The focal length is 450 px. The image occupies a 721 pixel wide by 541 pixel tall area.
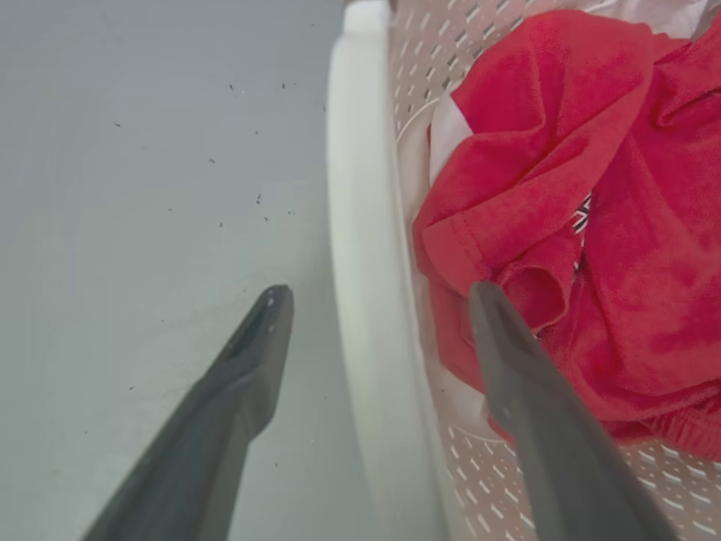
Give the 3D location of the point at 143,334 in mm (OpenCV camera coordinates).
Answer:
(-100, 30, 217)

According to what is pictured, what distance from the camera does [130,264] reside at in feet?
0.716

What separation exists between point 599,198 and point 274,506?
0.204m

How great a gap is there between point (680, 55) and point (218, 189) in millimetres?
223

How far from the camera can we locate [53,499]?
0.216 metres

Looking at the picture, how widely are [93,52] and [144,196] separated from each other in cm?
9.6

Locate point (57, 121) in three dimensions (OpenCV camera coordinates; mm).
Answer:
(-153, -75, 234)

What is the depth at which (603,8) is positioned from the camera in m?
0.191

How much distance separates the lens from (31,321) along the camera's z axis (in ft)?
0.707

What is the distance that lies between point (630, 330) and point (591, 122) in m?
0.086

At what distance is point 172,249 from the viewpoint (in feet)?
0.723

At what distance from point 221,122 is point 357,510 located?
0.674ft

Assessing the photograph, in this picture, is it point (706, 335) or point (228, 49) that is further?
point (228, 49)

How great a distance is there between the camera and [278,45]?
247mm

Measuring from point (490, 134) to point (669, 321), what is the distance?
0.353ft

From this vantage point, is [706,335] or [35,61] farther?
[35,61]

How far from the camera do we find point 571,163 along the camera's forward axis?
17.2 cm

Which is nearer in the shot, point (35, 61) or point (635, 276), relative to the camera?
point (635, 276)

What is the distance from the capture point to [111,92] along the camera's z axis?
0.242 m

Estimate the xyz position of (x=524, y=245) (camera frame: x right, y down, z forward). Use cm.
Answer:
(6.6, -1.0, 17.6)

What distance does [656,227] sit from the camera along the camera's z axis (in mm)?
172
